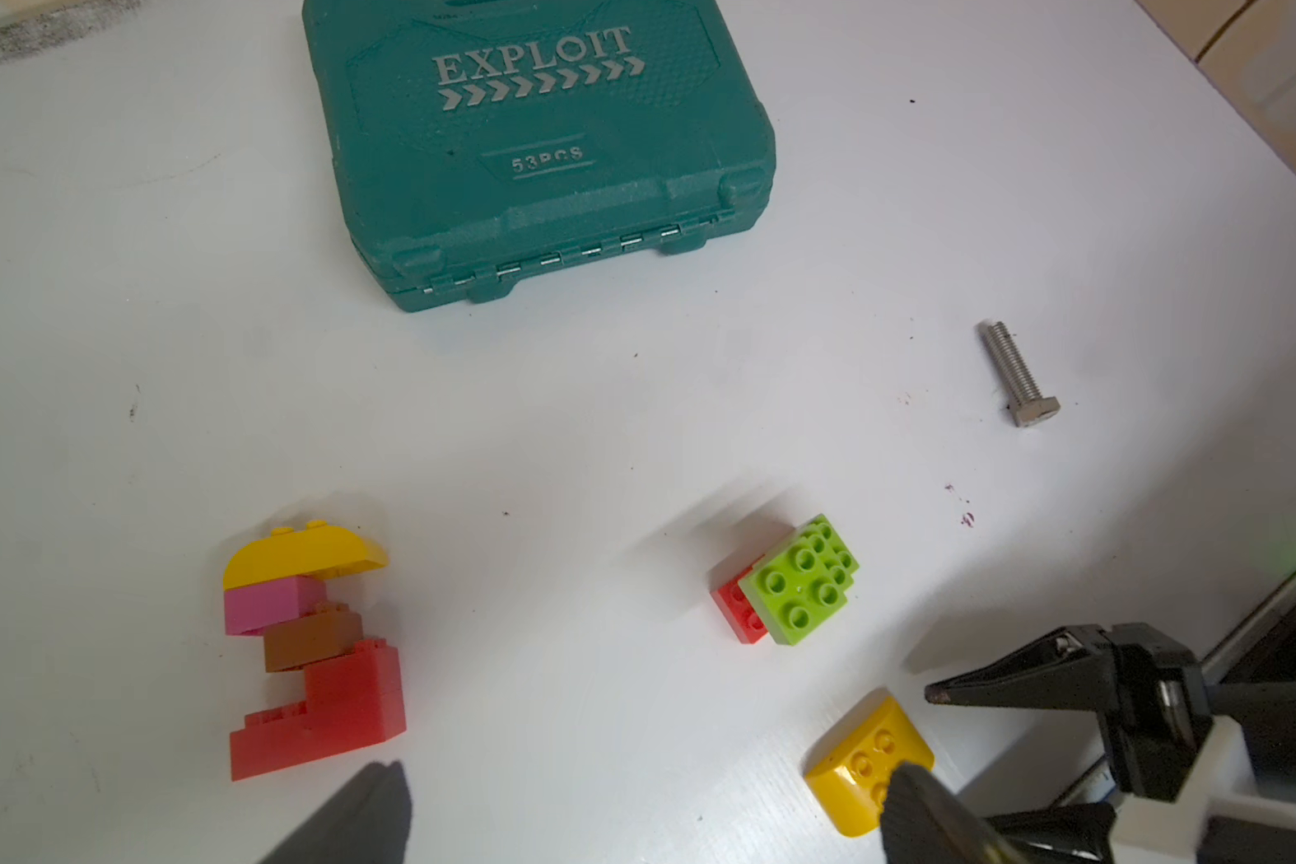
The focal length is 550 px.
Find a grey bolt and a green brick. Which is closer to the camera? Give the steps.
Grey bolt: pixel (1035, 408), depth ≈ 33.1 cm
Green brick: pixel (799, 582), depth ≈ 24.7 cm
Compare the depths: 24.7 < 33.1
Answer: green brick
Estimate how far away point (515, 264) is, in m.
0.308
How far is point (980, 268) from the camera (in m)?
0.372
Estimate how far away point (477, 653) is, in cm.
28.3
